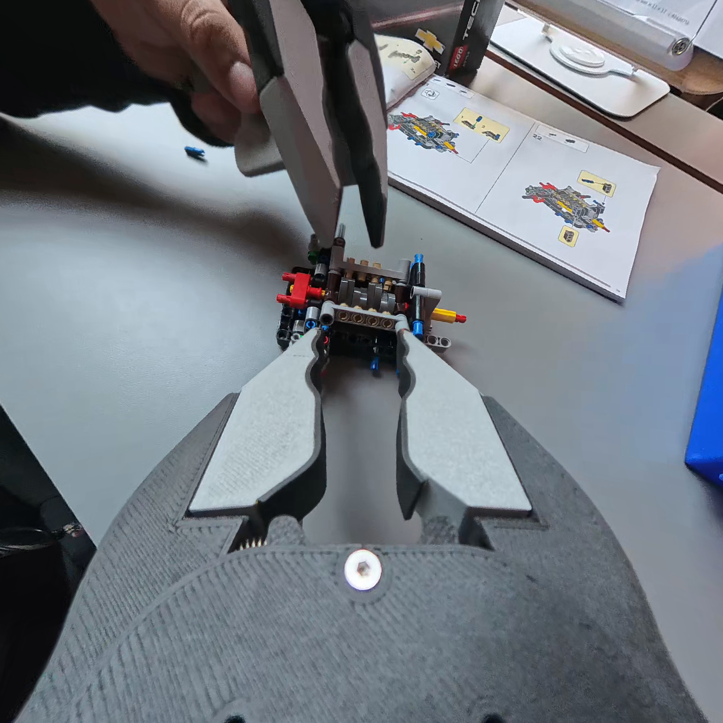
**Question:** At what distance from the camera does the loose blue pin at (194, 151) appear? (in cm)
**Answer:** 24.1 cm

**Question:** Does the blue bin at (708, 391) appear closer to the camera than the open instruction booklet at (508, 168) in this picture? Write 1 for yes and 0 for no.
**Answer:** 1

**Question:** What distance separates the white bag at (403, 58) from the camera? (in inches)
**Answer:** 12.5 in

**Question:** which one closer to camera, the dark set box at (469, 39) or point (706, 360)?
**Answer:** point (706, 360)

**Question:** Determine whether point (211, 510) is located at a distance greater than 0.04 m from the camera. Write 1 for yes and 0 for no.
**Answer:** 1

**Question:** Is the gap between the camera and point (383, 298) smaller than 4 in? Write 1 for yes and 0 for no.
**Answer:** 0

